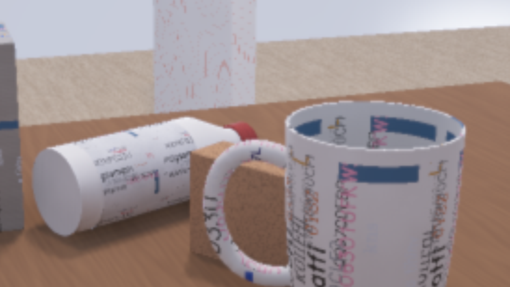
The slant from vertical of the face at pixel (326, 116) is 1°.
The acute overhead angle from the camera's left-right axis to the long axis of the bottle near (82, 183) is 43°.
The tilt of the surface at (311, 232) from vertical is 3°.
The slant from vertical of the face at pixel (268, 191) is 0°.
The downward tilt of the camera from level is 17°.
